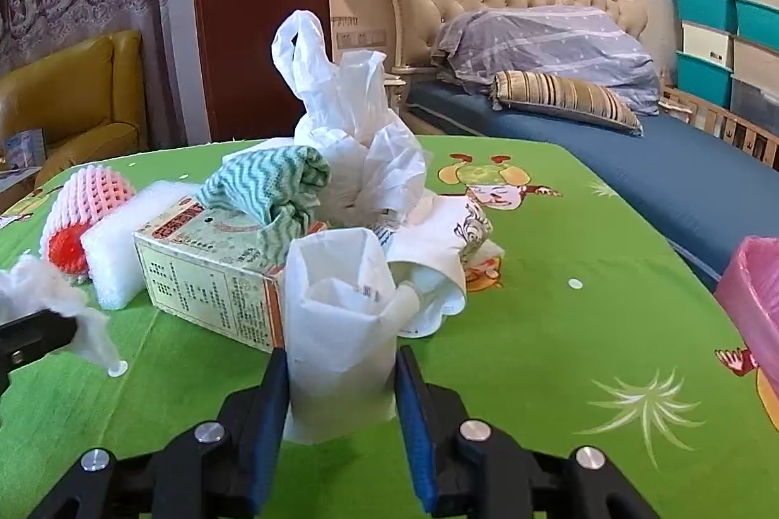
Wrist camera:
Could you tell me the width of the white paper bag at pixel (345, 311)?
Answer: 0.029 m
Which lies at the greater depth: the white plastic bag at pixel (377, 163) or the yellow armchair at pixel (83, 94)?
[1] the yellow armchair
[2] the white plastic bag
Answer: 1
